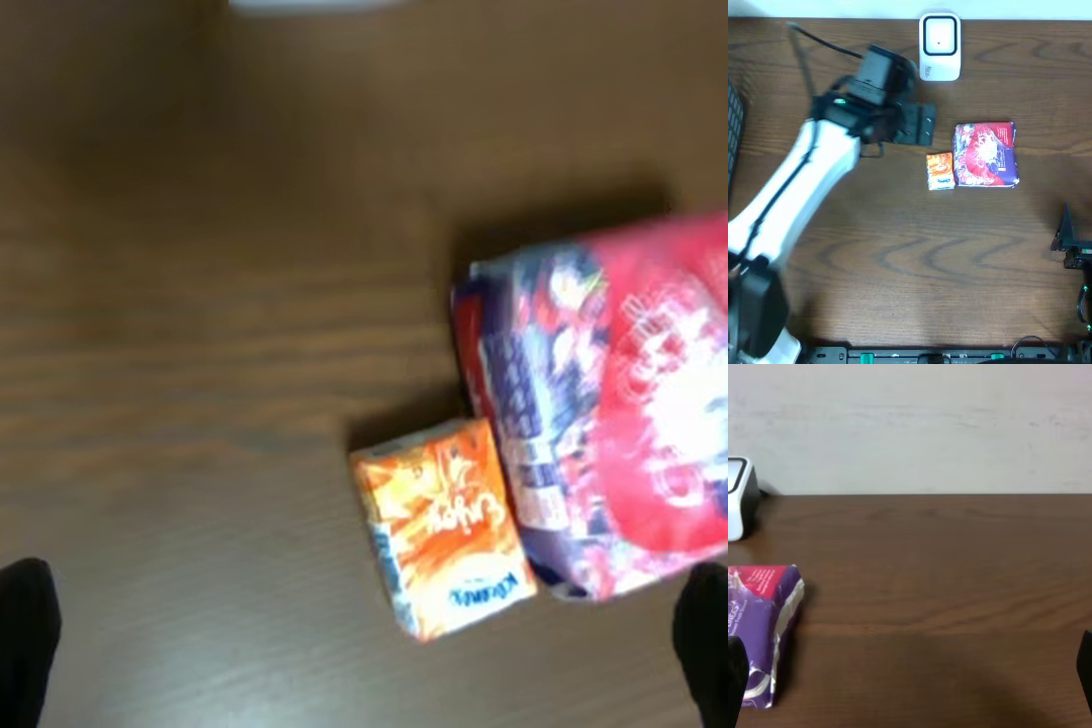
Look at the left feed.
**Question:** Report the depth value at the red packet @ (640,395).
**Answer:** It's roughly 235 millimetres from the lens.

**Question:** How far ahead of the fingertips is the orange packet @ (443,526), measured along the gripper's pointing direction?
**Answer:** Roughly 122 millimetres ahead of the tips.

**Question:** How much do the fingers need to go left or right to get in line with the red packet @ (640,395)?
**Answer:** 100 millimetres to the right, approximately.

**Question:** Left of the end effector or right of it, where's the orange packet @ (443,526)?
**Answer:** That's right.

